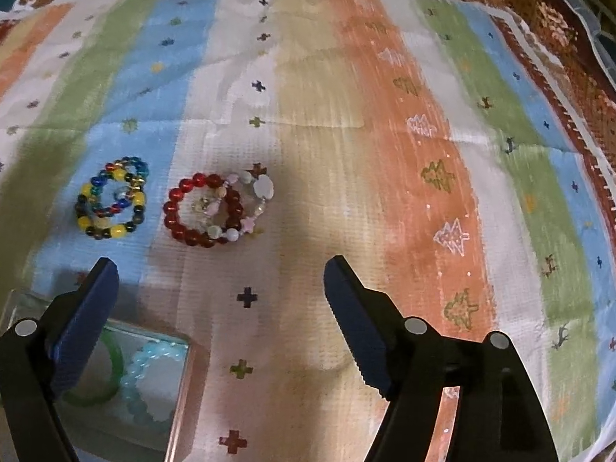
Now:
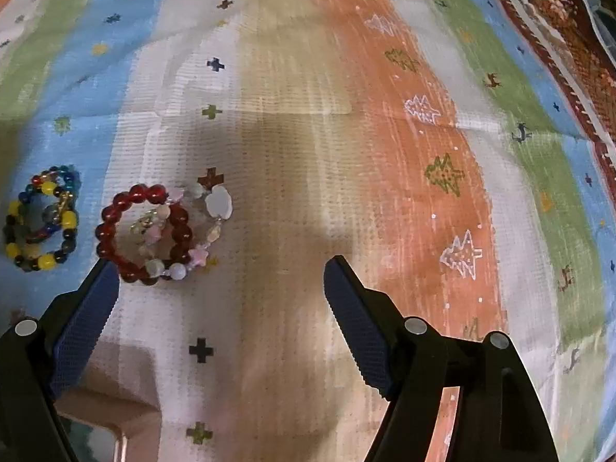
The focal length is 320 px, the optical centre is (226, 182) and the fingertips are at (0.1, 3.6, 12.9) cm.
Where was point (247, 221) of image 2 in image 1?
[284, 202]
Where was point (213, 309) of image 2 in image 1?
[257, 265]
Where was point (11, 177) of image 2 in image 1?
[81, 165]
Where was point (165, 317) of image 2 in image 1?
[218, 272]
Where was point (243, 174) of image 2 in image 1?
[281, 168]
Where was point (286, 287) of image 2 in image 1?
[314, 250]
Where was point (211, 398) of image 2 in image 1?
[253, 337]
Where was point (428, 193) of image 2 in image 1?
[424, 189]
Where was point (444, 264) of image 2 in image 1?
[437, 242]
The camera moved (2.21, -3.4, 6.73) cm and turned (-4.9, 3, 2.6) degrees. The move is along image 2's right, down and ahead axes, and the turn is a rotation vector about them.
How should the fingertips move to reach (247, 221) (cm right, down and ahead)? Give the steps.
Match in image 1: (284, 202)
Lens distortion: small
With the camera's turn undone = (284, 202) rotated by (4.9, -3, -2.6) degrees = (267, 172)
Parallax in y = 172 - 221 = -49 px
Pixels from centre = 172 - 182 = -10 px
Depth = (focal length * move down - pixels from centre * move ahead) / parallax = (320 * (-3.4) - (-10) * 6.73) / (-49) = (-1088 - (-67.3)) / (-49) = -1020.7 / (-49) = 20.8 cm
Right of the camera = (x - centre x) * depth / focal length = (247 - 226) * 20.8 / 320 = 1.4 cm
Down from the camera = (y - centre y) * depth / focal length = (221 - 182) * 20.8 / 320 = 2.5 cm
Offset = (right, down, depth) - fingertips = (1.4, 2.5, 20.8) - (0.1, 3.6, 12.9) = (1.3, -1.1, 7.9) cm
Between the fingers? no
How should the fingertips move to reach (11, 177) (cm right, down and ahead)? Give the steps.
Match in image 1: (81, 165)
Lens distortion: too large to triangulate
Depth: about 24.7 cm
Right of the camera: about -19.9 cm
Down from the camera: about -0.4 cm
Offset = (right, down, depth) - fingertips = (-19.9, -0.4, 24.7) - (0.1, 3.6, 12.9) = (-20.0, -4.0, 11.8) cm
Between the fingers? no
